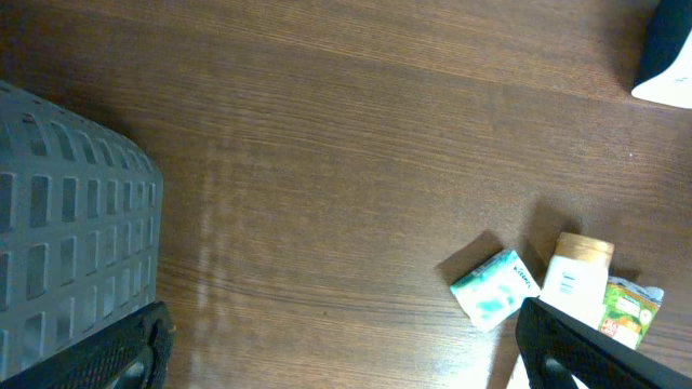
estimated depth of the spot at pixel (x=579, y=279) = 345 mm
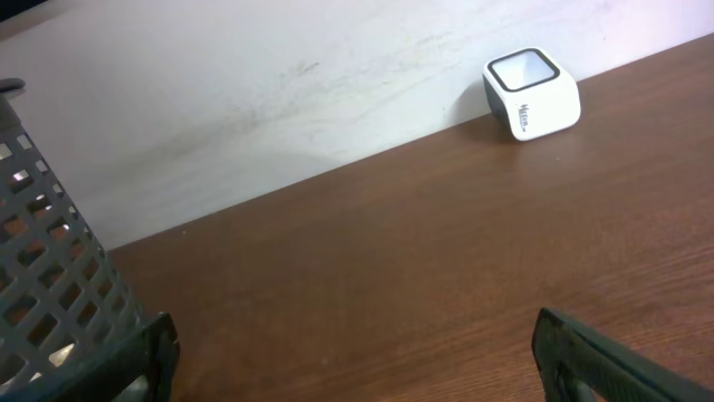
estimated depth of the spot at pixel (x=663, y=384) = 61 mm
